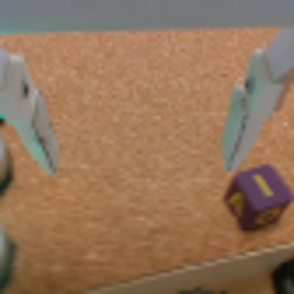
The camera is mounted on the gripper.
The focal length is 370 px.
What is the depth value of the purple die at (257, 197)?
28.0 cm.
